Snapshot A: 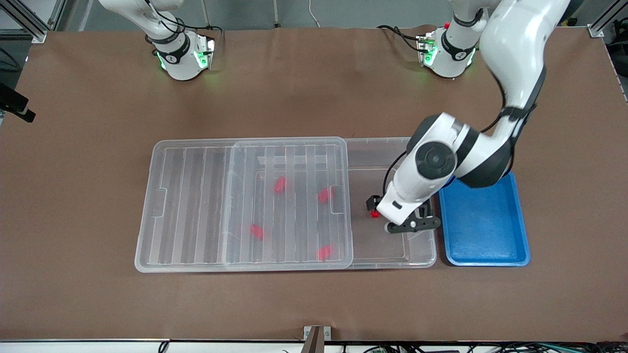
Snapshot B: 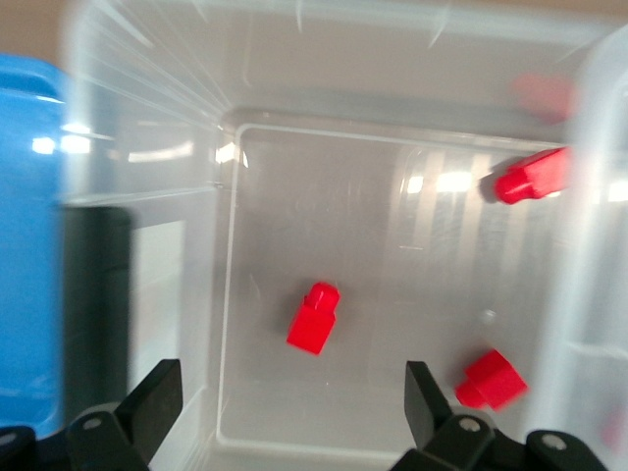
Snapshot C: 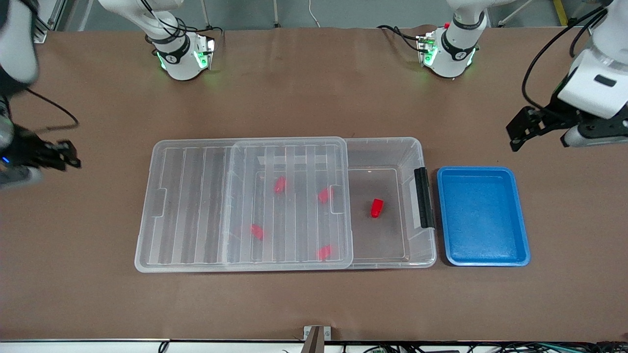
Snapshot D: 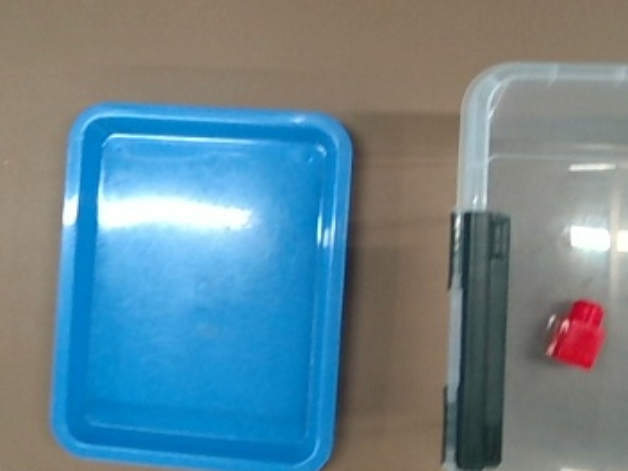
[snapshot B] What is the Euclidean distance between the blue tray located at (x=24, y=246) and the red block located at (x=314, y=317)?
27.8 centimetres
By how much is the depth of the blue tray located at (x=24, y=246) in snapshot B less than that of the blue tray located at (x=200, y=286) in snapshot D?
31.5 centimetres
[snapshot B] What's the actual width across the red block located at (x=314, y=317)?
3.3 centimetres
